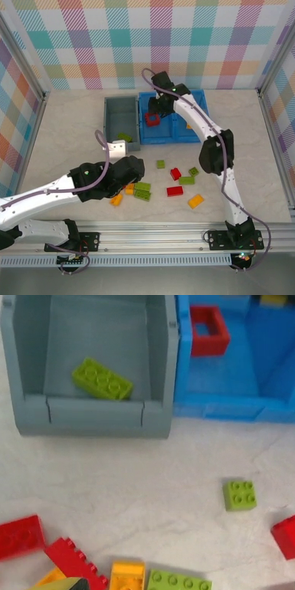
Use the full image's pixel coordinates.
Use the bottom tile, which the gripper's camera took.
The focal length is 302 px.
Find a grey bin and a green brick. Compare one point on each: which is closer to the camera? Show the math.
Grey bin: pixel (95, 418), depth: about 30.3 cm
Green brick: pixel (103, 378), depth: about 35.0 cm
Comparison: 30.3 < 35.0
Closer: grey bin
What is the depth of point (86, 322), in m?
0.40
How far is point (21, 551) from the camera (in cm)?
27.1
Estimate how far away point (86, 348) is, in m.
0.39
